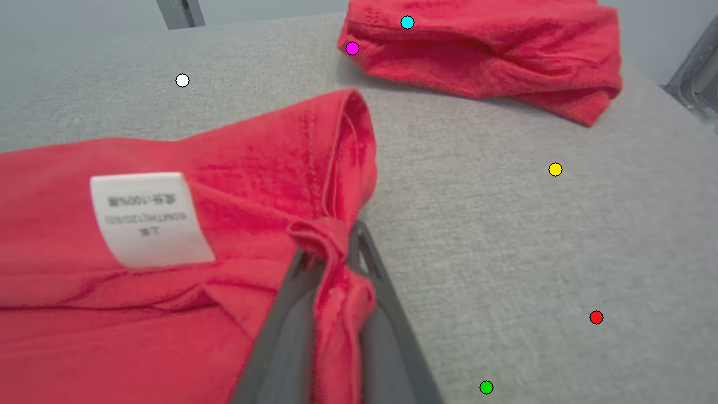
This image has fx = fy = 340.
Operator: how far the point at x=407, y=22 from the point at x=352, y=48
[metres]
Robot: approx. 0.033 m
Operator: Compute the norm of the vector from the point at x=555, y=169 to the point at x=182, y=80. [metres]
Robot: approx. 0.232 m
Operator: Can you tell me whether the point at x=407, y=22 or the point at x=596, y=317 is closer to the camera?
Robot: the point at x=596, y=317
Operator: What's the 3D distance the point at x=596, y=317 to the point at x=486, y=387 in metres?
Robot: approx. 0.052 m
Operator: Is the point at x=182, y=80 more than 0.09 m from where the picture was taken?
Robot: yes
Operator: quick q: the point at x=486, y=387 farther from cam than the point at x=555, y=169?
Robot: no
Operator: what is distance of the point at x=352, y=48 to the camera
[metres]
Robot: approx. 0.195 m
